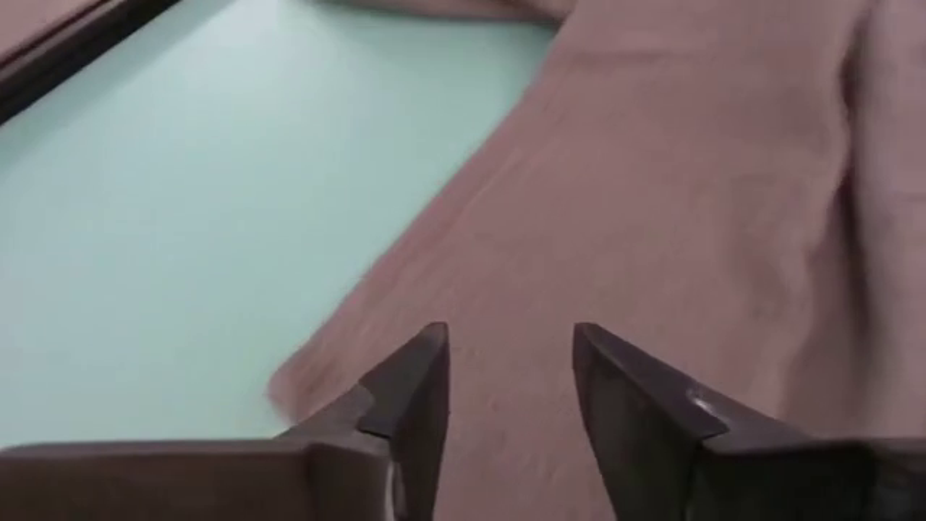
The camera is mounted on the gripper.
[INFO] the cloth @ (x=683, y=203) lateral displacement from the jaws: 3.0 inches right.
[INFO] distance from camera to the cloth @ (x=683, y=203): 7.3 inches.
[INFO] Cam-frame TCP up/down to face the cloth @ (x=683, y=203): Up.
